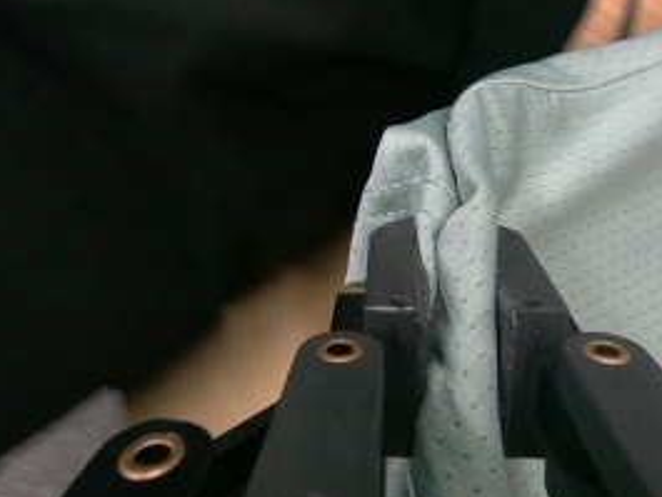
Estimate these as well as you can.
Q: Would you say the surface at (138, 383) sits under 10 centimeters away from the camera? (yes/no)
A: No.
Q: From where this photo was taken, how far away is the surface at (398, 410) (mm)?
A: 76
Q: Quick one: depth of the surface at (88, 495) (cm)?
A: 5.4
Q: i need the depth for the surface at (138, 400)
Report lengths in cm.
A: 19.3
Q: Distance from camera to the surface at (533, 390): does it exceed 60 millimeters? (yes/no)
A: Yes.
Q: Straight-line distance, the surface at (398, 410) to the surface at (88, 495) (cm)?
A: 3.9
